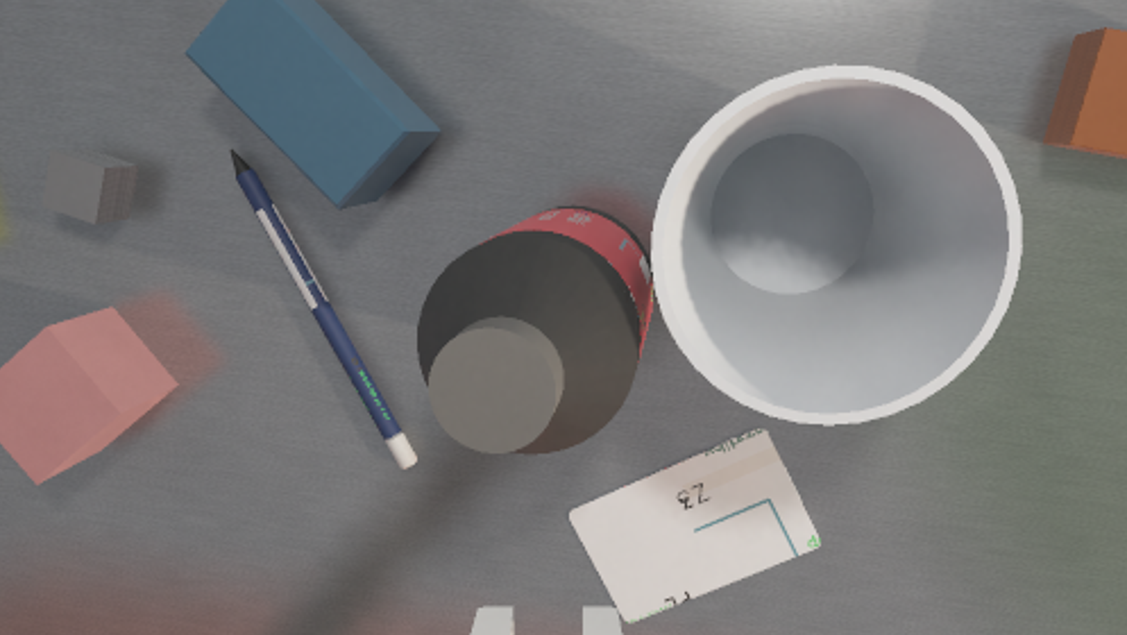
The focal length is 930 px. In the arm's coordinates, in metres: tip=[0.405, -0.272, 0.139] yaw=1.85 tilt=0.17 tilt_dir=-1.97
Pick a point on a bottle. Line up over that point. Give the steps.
Bottle: at (536, 332)
Spot straight below the gripper: (611, 410)
Gap right in the picture: about -0.015 m
Gap up in the picture: about 0.027 m
Picture right, in the arm's axes = (cos(yaw), sin(yaw)) = (cos(1.85), sin(1.85)) = (-0.276, 0.961)
Picture up, in the arm's axes = (-sin(yaw), cos(yaw)) = (-0.961, -0.276)
Move = gap right * picture right + gap up * picture up = -0.015 * (-0.276, 0.961) + 0.027 * (-0.961, -0.276) = (-0.022, -0.022) m
New position = tip + move = (0.405, -0.272) + (-0.022, -0.022) = (0.383, -0.294) m
Length of the move = sqrt((-0.022)^2 + (-0.022)^2) = 0.031 m
Lined up already (within 0.02 m)? 0.031 >= 0.02, so no
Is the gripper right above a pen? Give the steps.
Pen: at (323, 311)
Spot straight below the gripper: (611, 410)
Gap right in the picture: about -0.120 m
Gap up in the picture: about 0.005 m
Picture right, in the arm's axes = (cos(yaw), sin(yaw)) = (cos(1.85), sin(1.85)) = (-0.276, 0.961)
Picture up, in the arm's axes = (-sin(yaw), cos(yaw)) = (-0.961, -0.276)
Move = gap right * picture right + gap up * picture up = -0.120 * (-0.276, 0.961) + 0.005 * (-0.961, -0.276) = (0.028, -0.117) m
New position = tip + move = (0.405, -0.272) + (0.028, -0.117) = (0.433, -0.389) m
Length of the move = sqrt(0.028^2 + (-0.117)^2) = 0.120 m
Lined up (within 0.02 m)? 0.120 >= 0.02, so no
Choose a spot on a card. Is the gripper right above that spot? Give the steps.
Card: at (695, 527)
Spot straight below the gripper: (611, 410)
Gap right in the picture: about 0.025 m
Gap up in the picture: about -0.079 m
Picture right, in the arm's axes = (cos(yaw), sin(yaw)) = (cos(1.85), sin(1.85)) = (-0.276, 0.961)
Picture up, in the arm's axes = (-sin(yaw), cos(yaw)) = (-0.961, -0.276)
Move = gap right * picture right + gap up * picture up = 0.025 * (-0.276, 0.961) + (-0.079) * (-0.961, -0.276) = (0.069, 0.046) m
New position = tip + move = (0.405, -0.272) + (0.069, 0.046) = (0.474, -0.226) m
Length of the move = sqrt(0.069^2 + 0.046^2) = 0.083 m
Lined up (within 0.02 m)? 0.083 >= 0.02, so no
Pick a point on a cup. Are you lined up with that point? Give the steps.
Cup: at (835, 246)
Spot straight below the gripper: (611, 410)
Gap right in the picture: about 0.072 m
Gap up in the picture: about 0.033 m
Picture right, in the arm's axes = (cos(yaw), sin(yaw)) = (cos(1.85), sin(1.85)) = (-0.276, 0.961)
Picture up, in the arm's axes = (-sin(yaw), cos(yaw)) = (-0.961, -0.276)
Move = gap right * picture right + gap up * picture up = 0.072 * (-0.276, 0.961) + 0.033 * (-0.961, -0.276) = (-0.052, 0.060) m
New position = tip + move = (0.405, -0.272) + (-0.052, 0.060) = (0.353, -0.212) m
Length of the move = sqrt((-0.052)^2 + 0.060^2) = 0.079 m
Lined up (within 0.02 m)? 0.079 >= 0.02, so no
